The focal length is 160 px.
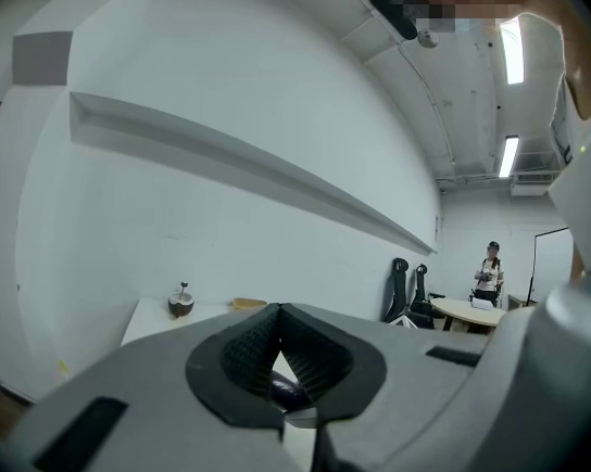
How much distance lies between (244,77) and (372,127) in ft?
3.993

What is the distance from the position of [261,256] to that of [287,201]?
0.353 metres

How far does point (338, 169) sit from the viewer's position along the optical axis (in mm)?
986

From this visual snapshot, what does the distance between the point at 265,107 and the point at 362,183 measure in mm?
854

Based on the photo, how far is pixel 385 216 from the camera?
1.437 metres

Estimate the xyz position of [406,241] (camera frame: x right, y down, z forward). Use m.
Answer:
(1.684, 0.101, 2.271)

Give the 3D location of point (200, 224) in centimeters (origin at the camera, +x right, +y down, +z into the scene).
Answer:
(-43.0, -5.0, 66.8)

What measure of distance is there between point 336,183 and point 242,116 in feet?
2.129

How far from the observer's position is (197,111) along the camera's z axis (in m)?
0.471

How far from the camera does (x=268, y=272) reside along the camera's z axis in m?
0.901

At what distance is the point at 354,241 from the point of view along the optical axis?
1386mm

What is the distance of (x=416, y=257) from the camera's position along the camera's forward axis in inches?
106.12

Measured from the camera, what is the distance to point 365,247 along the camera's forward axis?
1506 millimetres

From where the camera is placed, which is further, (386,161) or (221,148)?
(386,161)

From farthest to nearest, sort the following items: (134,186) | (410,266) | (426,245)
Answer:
(426,245)
(410,266)
(134,186)

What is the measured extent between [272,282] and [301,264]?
22.7 centimetres

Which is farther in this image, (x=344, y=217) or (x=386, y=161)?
(x=386, y=161)

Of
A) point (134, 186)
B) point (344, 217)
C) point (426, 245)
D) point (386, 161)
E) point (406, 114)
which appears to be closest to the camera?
point (134, 186)

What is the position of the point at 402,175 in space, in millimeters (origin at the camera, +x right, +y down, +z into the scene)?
(1296, -704, 1728)

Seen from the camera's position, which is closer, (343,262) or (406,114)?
(343,262)

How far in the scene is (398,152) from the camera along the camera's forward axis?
65.65 inches

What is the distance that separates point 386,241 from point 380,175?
0.789 metres

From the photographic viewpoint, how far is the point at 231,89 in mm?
539
